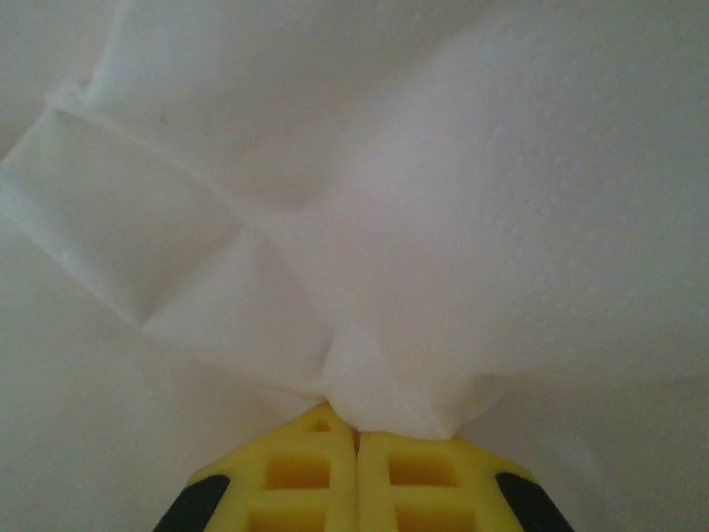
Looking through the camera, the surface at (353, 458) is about 7 centimetres away.
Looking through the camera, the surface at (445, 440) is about 7 centimetres away.
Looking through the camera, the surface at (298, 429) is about 8 centimetres away.
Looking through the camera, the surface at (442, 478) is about 7 centimetres away.
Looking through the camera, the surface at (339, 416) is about 8 centimetres away.
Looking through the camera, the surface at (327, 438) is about 7 centimetres away.
